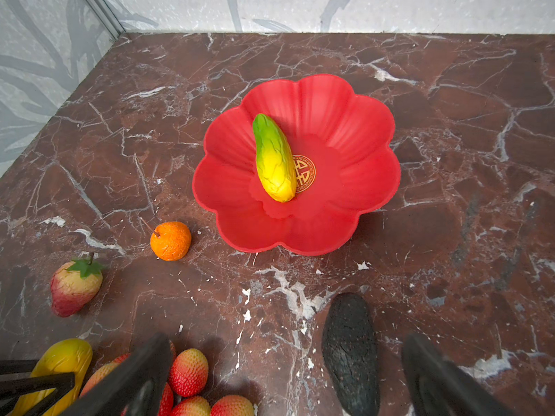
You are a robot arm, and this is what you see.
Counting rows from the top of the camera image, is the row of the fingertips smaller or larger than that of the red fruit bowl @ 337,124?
Larger.
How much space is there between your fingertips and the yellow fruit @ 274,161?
22.5 cm.
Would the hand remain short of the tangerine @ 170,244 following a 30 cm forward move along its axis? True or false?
False.
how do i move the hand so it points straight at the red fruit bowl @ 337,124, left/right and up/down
Right: 7.9 cm and up: 3.7 cm.
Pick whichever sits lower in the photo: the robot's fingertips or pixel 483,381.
Pixel 483,381.
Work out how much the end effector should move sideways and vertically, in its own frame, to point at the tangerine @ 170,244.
Left: 13.6 cm and down: 8.0 cm.
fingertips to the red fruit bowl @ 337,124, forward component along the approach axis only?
28.3 cm.
